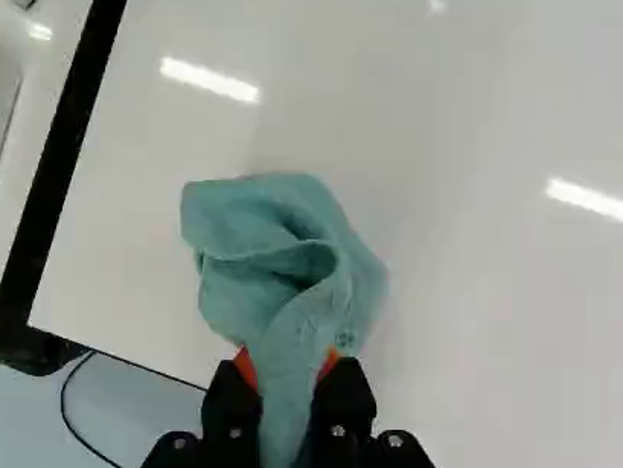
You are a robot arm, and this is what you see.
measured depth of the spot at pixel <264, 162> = 32 cm
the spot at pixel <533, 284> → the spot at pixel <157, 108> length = 35 cm
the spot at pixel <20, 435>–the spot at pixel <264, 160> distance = 134 cm
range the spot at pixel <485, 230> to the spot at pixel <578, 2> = 20 cm
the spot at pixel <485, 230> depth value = 31 cm
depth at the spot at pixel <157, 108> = 33 cm
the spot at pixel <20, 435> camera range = 102 cm
